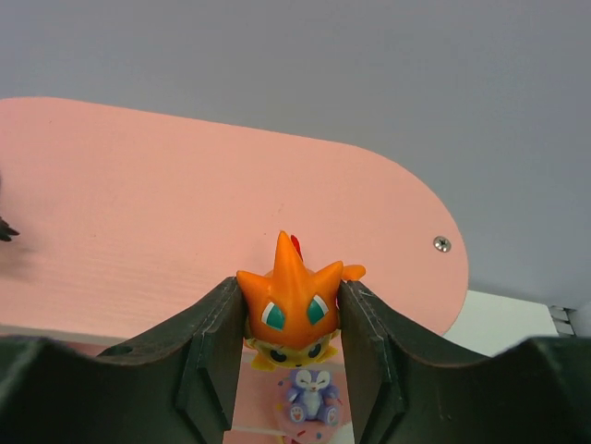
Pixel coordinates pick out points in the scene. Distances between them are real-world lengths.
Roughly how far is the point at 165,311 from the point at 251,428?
17.8 cm

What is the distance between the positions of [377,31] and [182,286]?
337 mm

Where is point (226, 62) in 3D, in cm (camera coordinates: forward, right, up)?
(44.3, -8.2, 19.3)

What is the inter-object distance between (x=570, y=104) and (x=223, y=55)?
15.91 inches

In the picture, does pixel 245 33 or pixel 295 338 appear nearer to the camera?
pixel 295 338

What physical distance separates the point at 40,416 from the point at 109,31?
515 millimetres

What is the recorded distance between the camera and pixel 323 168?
275mm

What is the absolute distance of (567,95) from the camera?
0.400m

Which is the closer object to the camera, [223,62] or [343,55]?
[343,55]

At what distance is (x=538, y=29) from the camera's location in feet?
1.171

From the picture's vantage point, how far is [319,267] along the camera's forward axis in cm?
21.9

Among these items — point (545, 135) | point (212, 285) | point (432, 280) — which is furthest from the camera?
point (545, 135)

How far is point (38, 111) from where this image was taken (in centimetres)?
26.5

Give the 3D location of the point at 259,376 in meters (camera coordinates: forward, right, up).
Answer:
(0.332, -0.032, -0.142)

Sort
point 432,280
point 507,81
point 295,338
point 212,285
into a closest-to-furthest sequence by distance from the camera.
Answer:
1. point 295,338
2. point 212,285
3. point 432,280
4. point 507,81

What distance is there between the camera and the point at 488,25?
362mm

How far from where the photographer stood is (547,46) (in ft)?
1.206

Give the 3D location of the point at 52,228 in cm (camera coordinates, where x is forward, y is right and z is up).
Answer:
(20.9, -14.0, -0.5)

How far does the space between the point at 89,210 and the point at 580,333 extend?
82.8 cm

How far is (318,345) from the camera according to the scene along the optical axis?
0.127m

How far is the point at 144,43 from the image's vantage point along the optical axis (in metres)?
0.443

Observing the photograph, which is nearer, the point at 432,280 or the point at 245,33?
the point at 432,280

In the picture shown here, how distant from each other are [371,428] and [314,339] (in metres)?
0.041
